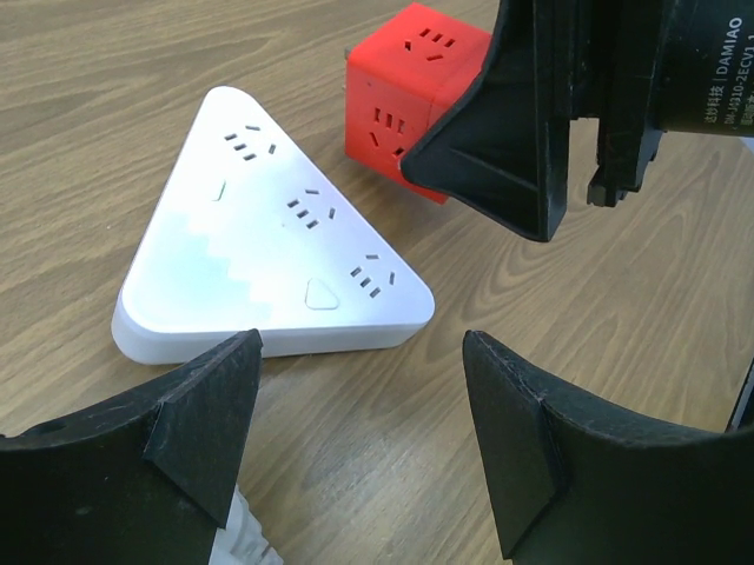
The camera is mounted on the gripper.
Prompt: Numbering them 1 and 2 from the right in this photo, which gets number 1, the white plug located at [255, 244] or the red plug cube located at [409, 71]?
Response: The red plug cube.

Prompt: After turning the image a quarter turn clockwise, would the white plug sit above or below the red plug cube located at [409, 71]?
Response: Above.

